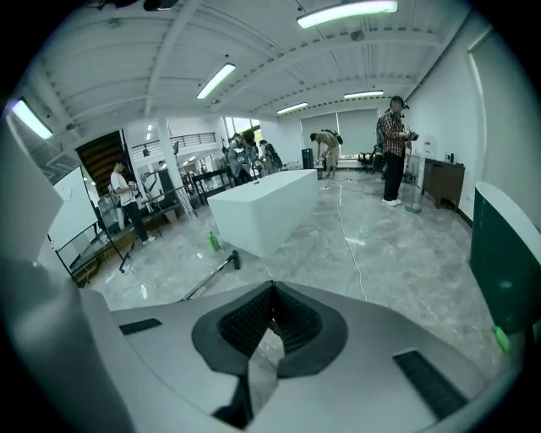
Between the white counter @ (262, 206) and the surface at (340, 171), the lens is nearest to the white counter @ (262, 206).
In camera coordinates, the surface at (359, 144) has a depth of 3.90 m.
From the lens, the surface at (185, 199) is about 2.98 m away.
